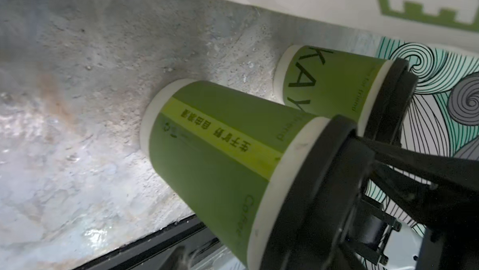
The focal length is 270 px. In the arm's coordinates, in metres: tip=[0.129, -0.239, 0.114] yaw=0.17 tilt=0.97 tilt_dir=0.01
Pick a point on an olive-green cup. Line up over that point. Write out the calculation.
Olive-green cup: at (216, 157)
Spot straight below the gripper: (101, 134)
Error right in the picture ≈ 0.021 m
Error up in the picture ≈ 0.004 m
Picture right, in the arm's axes = (cos(yaw), sin(yaw)) = (cos(0.17), sin(0.17)) = (0.986, 0.169)
Picture up, in the arm's axes = (-sin(yaw), cos(yaw)) = (-0.169, 0.986)
Move = error right × picture right + error up × picture up = 0.021 × (0.986, 0.169) + 0.004 × (-0.169, 0.986) = (0.020, 0.007) m
New position = tip + move = (0.129, -0.239) + (0.020, 0.007) = (0.149, -0.232) m
Length of the move = √(0.020² + 0.007²) = 0.021 m
Lined up to begin with (within 0.02 m)? 0.021 ≥ 0.02, so no
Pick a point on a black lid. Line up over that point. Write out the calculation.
Black lid: at (303, 202)
Spot straight below the gripper: (101, 134)
Error right in the picture ≈ 0.022 m
Error up in the picture ≈ 0.006 m, ignoring height (the point only appears below the landing spot because of the viewpoint)
Picture right, in the arm's axes = (cos(yaw), sin(yaw)) = (cos(0.17), sin(0.17)) = (0.986, 0.169)
Picture up, in the arm's axes = (-sin(yaw), cos(yaw)) = (-0.169, 0.986)
Move = error right × picture right + error up × picture up = 0.022 × (0.986, 0.169) + 0.006 × (-0.169, 0.986) = (0.021, 0.010) m
New position = tip + move = (0.129, -0.239) + (0.021, 0.010) = (0.150, -0.229) m
Length of the move = √(0.021² + 0.010²) = 0.023 m
Lined up to begin with (within 0.02 m)? 0.023 ≥ 0.02, so no
